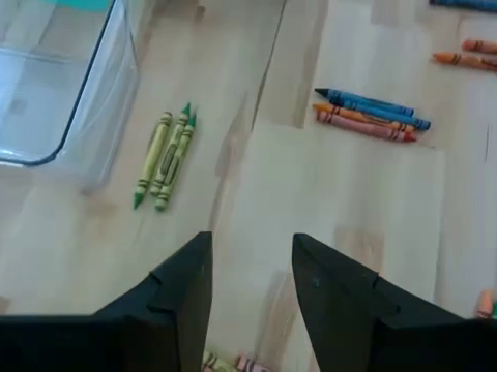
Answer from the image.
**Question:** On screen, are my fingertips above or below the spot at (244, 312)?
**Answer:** above

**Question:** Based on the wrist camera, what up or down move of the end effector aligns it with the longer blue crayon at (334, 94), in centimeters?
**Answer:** up by 3.2 centimetres

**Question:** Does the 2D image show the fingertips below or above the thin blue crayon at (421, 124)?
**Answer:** below

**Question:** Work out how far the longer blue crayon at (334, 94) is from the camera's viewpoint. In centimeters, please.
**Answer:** 31.0 centimetres

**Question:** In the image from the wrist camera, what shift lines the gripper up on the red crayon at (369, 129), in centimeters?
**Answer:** right by 12.0 centimetres; up by 0.3 centimetres

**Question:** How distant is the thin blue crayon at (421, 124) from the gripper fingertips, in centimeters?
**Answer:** 26.7 centimetres

